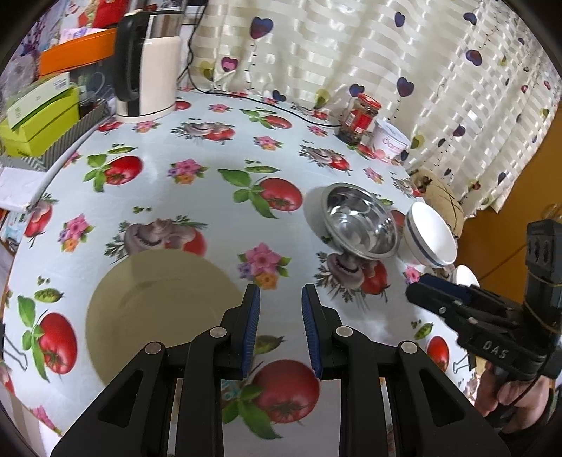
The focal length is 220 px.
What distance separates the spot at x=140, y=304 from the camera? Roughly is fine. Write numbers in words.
one hundred fifty-four millimetres
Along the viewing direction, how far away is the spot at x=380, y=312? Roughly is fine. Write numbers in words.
two hundred forty-three millimetres
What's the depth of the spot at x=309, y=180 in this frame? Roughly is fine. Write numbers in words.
three hundred fifty millimetres
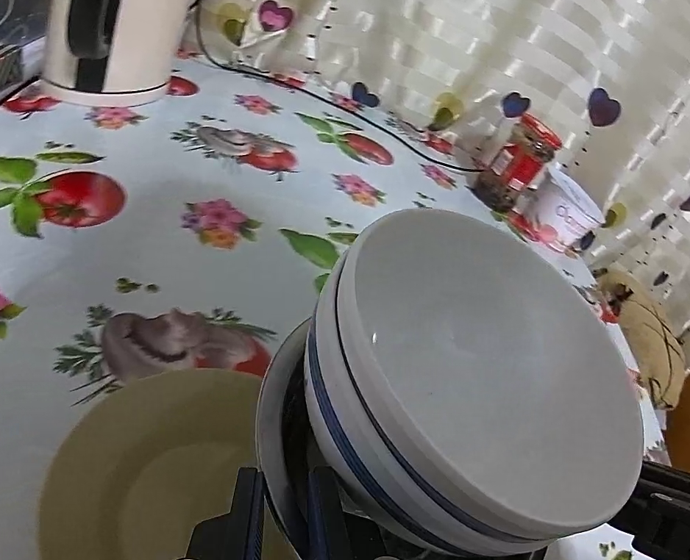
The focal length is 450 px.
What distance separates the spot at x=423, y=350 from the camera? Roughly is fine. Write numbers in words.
one hundred twenty-five millimetres
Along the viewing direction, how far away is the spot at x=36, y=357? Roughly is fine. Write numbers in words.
one hundred eighty-nine millimetres
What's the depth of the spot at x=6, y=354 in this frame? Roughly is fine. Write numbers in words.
one hundred eighty-one millimetres
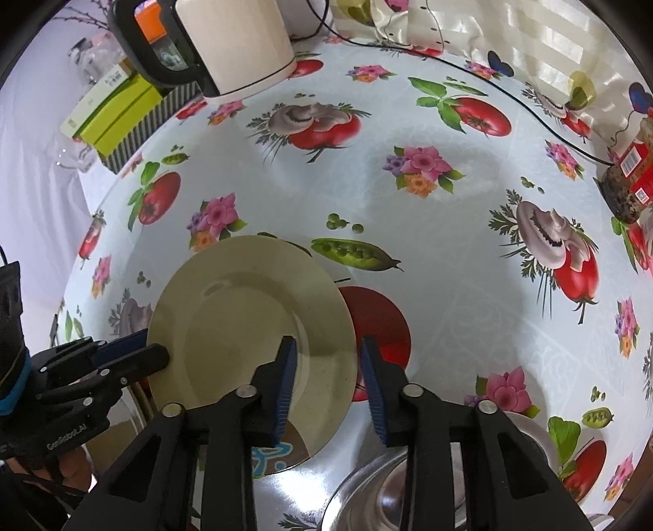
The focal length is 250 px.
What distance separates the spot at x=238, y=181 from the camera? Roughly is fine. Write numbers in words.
one hundred ninety-six millimetres
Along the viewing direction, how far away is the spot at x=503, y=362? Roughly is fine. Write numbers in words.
one hundred eighteen millimetres
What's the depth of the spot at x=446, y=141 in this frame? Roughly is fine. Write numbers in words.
one hundred seventy-two millimetres
